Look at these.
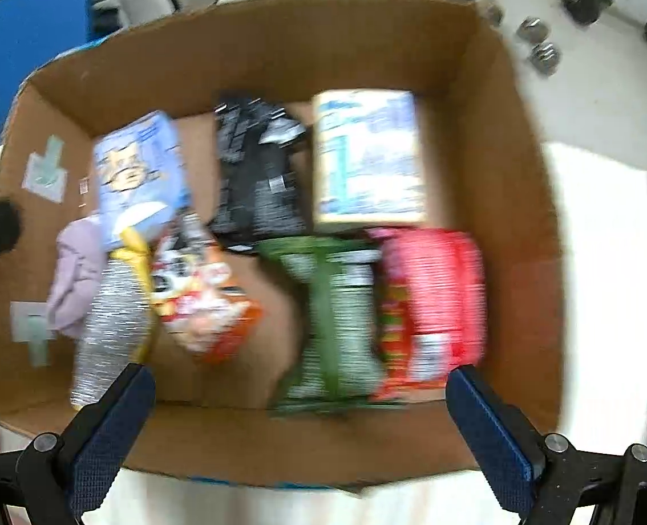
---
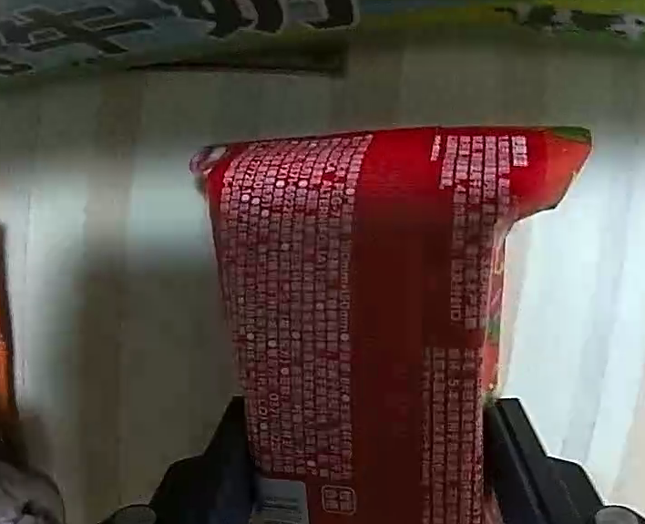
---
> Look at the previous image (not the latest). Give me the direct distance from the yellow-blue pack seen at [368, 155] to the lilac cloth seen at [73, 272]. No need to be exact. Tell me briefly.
The distance is about 19 centimetres.
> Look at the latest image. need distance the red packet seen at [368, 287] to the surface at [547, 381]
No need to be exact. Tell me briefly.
I get 5 centimetres.
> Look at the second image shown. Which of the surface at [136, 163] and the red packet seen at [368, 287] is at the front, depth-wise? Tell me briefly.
Going with the red packet seen at [368, 287].
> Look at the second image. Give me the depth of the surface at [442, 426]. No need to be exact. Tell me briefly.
About 9 centimetres from the camera.
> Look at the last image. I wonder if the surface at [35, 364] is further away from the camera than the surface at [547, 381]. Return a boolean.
True
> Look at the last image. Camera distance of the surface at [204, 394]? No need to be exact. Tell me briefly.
The surface at [204, 394] sits about 12 centimetres away.
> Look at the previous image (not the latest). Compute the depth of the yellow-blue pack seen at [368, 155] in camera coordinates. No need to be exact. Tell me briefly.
18 centimetres from the camera.
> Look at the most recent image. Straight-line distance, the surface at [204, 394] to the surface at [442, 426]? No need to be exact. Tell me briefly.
I get 6 centimetres.
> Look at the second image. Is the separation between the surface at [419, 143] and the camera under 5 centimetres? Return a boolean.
False
